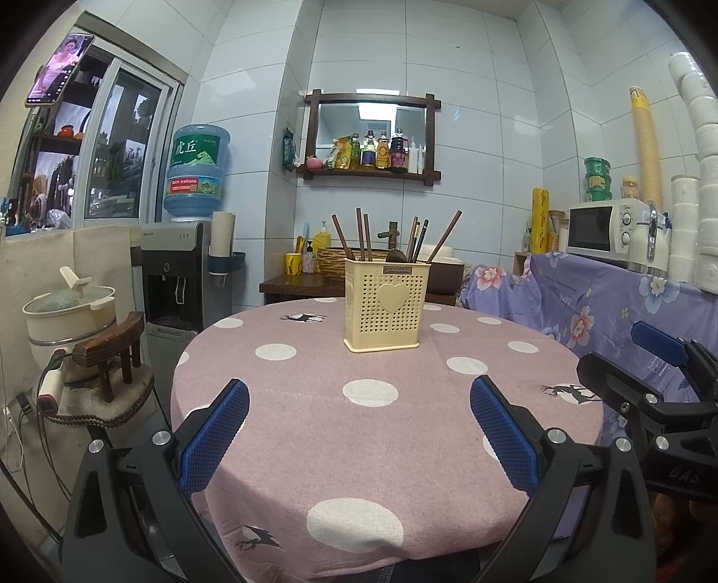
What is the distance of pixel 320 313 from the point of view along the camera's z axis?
2.265 feet

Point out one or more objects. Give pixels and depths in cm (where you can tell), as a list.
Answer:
- microwave (606, 233)
- pot (72, 309)
- small wooden stool (111, 354)
- cream perforated utensil holder (384, 309): 45.9 cm
- water dispenser (180, 269)
- round pink polka-dot table (313, 430): 25.7 cm

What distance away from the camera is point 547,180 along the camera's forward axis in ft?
4.117

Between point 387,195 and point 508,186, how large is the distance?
72.5 centimetres

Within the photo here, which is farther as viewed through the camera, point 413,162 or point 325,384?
point 413,162

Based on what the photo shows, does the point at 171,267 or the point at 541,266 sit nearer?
the point at 171,267

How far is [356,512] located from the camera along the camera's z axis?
159 millimetres

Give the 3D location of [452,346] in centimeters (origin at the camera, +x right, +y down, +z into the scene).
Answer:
(17.8, 8.8, 50.3)

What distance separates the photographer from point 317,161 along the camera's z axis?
1.292m

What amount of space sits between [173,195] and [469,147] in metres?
1.500

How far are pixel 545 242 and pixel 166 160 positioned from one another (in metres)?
1.901

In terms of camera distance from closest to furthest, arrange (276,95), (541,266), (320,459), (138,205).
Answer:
(320,459) → (138,205) → (276,95) → (541,266)

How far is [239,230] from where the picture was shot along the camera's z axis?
1.089 m

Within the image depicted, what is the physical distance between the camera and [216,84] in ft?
3.051

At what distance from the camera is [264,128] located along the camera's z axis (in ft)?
3.229

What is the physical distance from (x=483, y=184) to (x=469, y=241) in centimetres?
34.3

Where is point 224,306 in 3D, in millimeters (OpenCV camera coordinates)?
(-583, 24, 1085)

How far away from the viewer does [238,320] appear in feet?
1.904
